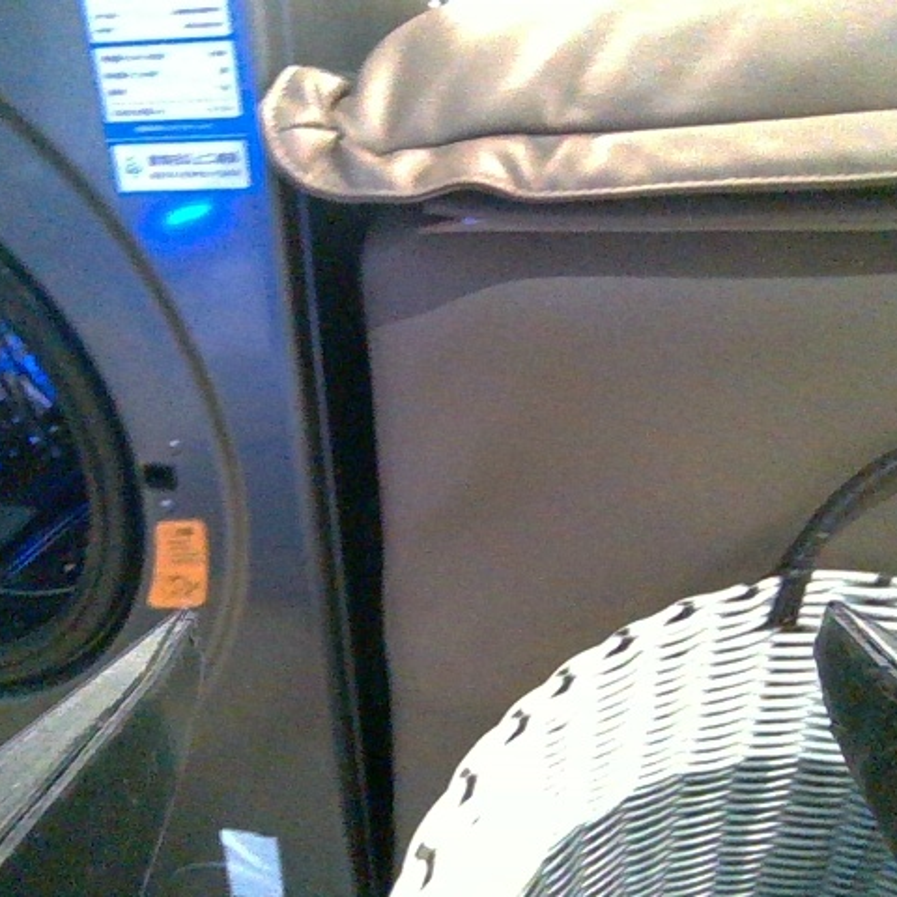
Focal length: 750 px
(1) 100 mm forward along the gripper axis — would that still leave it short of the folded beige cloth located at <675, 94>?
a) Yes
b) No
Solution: a
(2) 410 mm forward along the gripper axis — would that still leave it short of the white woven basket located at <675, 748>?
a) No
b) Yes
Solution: a
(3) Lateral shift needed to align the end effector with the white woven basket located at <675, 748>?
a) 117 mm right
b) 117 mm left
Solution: a
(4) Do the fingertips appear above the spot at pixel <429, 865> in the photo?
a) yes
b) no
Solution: a
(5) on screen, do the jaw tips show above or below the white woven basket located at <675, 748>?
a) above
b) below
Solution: a
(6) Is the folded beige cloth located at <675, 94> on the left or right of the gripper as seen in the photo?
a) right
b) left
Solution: a
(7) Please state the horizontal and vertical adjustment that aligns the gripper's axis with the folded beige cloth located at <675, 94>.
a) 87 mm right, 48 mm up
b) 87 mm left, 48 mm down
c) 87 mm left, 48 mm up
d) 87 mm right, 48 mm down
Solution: a
